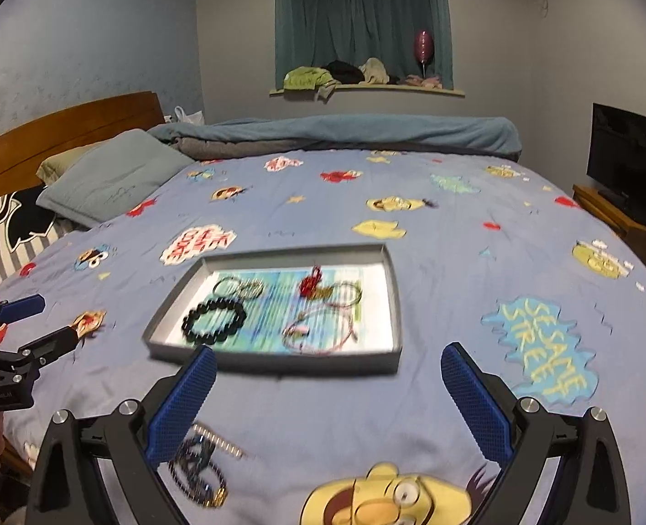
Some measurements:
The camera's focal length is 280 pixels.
camera range to the spot at pixel <308, 207> ... 634 mm
closer to viewer the spot at pixel <179, 223> vs the spot at pixel <171, 365> ... The spot at pixel <171, 365>
lens-to-spot at pixel <541, 389> distance ... 196 mm
foreground pick, the spot at pixel <215, 485> vs the spot at pixel <377, 89> ... The spot at pixel <215, 485>
the spot at pixel <303, 164> distance from lens ... 992 mm
